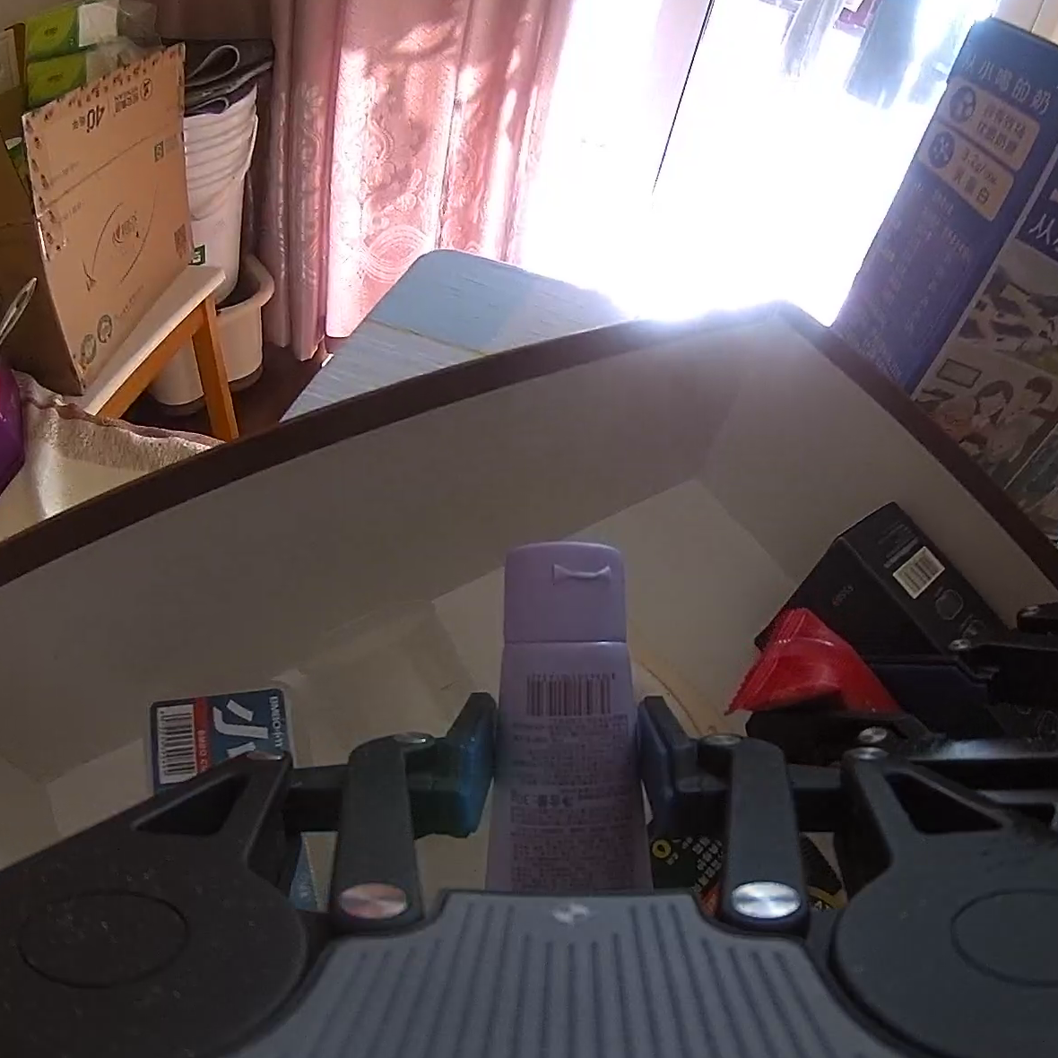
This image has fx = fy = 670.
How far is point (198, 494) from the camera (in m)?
0.15
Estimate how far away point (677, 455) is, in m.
0.31
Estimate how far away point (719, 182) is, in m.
1.31
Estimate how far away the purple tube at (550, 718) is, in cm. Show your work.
True size ≈ 2.8 cm
Endpoints: (499, 718), (635, 718)
Size in the image = 635 - 499 = 136 px
Depth = focal length · true size / size in the image = 670 · 2.8 / 136 = 13.8 cm
